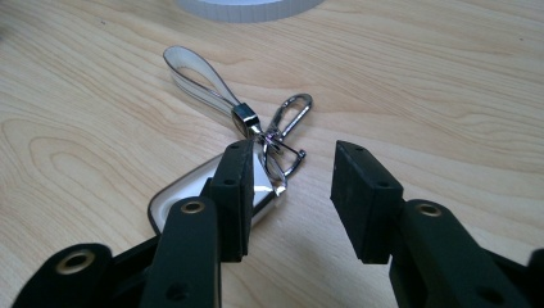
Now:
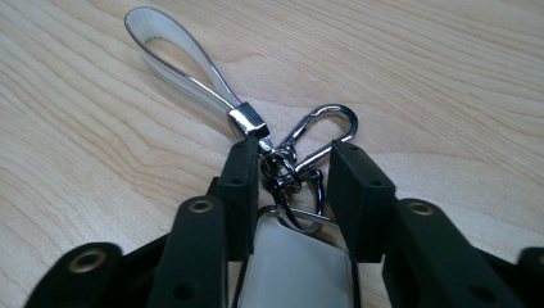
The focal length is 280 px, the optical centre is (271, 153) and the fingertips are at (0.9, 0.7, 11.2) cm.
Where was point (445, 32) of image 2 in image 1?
[375, 43]
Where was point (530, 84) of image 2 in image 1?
[431, 72]
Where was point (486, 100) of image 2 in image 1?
[401, 81]
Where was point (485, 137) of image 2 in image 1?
[399, 102]
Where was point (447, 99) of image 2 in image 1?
[374, 81]
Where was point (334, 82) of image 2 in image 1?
[299, 74]
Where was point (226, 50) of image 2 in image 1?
[227, 57]
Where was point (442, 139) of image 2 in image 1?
[370, 103]
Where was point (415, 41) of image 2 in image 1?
[354, 49]
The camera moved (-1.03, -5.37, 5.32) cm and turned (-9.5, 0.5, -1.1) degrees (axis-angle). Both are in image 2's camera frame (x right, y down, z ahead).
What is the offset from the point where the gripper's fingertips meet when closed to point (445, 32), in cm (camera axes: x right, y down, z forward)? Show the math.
In image 1: (375, 43)
Lens distortion: small
With the camera's turn undone = (375, 43) rotated by (9.5, -0.5, 1.1) degrees = (384, -12)
Parallax in x = 384 - 445 = -61 px
Pixels from centre = 384 - 271 = 113 px
Depth = (focal length × move right - pixels from centre × move ahead) / parallax = (280 × (-1.03) - 113 × 5.32) / (-61) = (-288.4 - 601.16) / (-61) = -889.56 / (-61) = 14.6 cm
Right of the camera ≈ 9.2 cm
Down from the camera ≈ -6.4 cm
From the fingertips = (right, down, depth) - fingertips = (9.2, -6.4, 14.6) - (0.9, 0.7, 11.2) = (8.3, -7.1, 3.4) cm
Between the fingers? no
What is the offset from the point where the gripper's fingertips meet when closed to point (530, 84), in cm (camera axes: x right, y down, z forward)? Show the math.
In image 1: (431, 72)
Lens distortion: small
With the camera's turn undone = (431, 72) rotated by (9.5, -0.5, 1.1) degrees = (440, 23)
Parallax in x = 440 - 530 = -90 px
Pixels from centre = 440 - 271 = 169 px
Depth = (focal length × move right - pixels from centre × move ahead) / parallax = (280 × (-1.03) - 169 × 5.32) / (-90) = (-288.4 - 899.08) / (-90) = -1187.48 / (-90) = 13.2 cm
Right of the camera = (x - centre x) × depth / focal length = (530 - 271) × 13.2 / 280 = 12.2 cm
Down from the camera = (y - centre y) × depth / focal length = (84 - 153) × 13.2 / 280 = -3.3 cm
From the fingertips = (right, down, depth) - fingertips = (12.2, -3.3, 13.2) - (0.9, 0.7, 11.2) = (11.3, -4.0, 2.0) cm
Between the fingers? no
